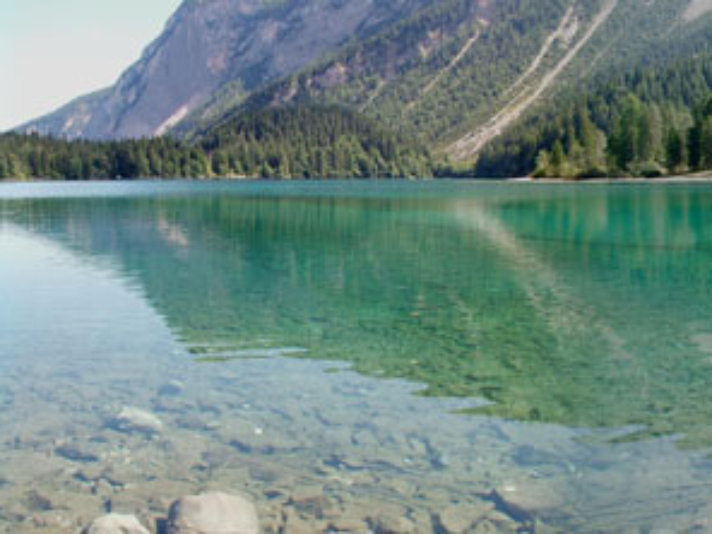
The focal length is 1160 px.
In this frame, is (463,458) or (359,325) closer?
(463,458)

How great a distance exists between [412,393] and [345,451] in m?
2.44

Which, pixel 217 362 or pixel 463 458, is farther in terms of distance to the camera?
pixel 217 362

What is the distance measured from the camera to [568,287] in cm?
2263

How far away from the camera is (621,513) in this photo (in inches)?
340

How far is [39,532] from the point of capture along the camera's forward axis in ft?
28.5

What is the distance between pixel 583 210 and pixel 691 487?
168 ft

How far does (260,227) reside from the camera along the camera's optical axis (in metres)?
45.2

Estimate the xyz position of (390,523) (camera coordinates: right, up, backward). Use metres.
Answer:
(0.29, -1.89, -8.63)

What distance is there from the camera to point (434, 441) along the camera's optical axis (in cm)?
1076

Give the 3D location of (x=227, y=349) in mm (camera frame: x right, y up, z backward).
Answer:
(-1627, -1095, -15834)

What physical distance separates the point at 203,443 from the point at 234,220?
40.5 meters

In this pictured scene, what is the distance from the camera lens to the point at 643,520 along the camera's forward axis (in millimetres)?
8449

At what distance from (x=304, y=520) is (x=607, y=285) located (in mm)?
15283

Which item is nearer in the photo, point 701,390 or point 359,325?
point 701,390

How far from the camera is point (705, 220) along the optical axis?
1888 inches

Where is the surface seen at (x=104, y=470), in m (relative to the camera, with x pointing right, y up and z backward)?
(-2.03, -1.68, -10.08)

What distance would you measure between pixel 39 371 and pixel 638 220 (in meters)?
37.9

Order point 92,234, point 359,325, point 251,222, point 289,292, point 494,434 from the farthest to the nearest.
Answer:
point 251,222
point 92,234
point 289,292
point 359,325
point 494,434

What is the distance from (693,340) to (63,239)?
25390mm

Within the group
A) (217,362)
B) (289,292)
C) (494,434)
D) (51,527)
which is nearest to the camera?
(51,527)

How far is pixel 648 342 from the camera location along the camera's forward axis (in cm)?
1581

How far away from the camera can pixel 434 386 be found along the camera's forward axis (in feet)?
43.3
